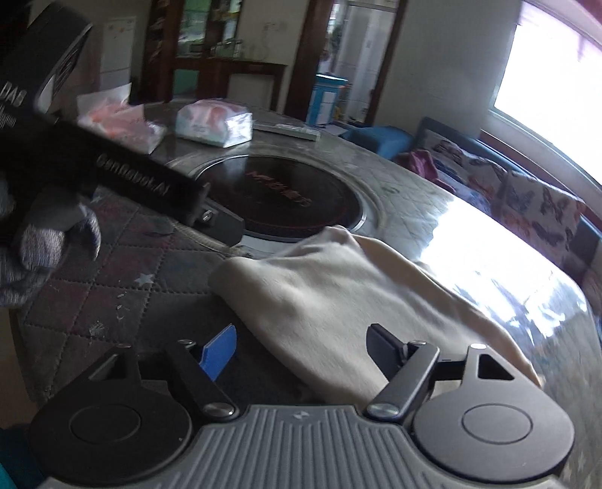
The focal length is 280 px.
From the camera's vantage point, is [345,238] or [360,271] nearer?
[360,271]

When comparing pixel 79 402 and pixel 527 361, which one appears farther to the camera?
pixel 527 361

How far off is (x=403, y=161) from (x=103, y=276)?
5.153ft

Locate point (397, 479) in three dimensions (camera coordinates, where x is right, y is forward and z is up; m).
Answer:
(0.017, 0.036, -0.038)

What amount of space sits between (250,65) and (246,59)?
0.558m

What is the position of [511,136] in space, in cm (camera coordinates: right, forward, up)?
(182.9, 174.0, 107.9)

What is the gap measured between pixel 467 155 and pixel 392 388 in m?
1.853

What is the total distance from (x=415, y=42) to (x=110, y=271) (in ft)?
7.331

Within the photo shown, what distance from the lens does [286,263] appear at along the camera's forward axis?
0.213m

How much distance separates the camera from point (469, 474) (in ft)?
0.108

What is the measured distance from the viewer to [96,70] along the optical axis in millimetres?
2516

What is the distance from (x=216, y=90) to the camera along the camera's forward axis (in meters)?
1.893

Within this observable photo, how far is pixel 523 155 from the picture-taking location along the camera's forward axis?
157.3 cm

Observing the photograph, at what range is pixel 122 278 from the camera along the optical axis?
205mm

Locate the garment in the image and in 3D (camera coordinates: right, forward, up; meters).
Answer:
[338, 293], at (0.029, 0.213, -0.025)

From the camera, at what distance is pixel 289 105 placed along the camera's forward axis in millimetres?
2385

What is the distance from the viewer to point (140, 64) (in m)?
3.224

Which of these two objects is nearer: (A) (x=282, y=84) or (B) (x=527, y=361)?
(B) (x=527, y=361)
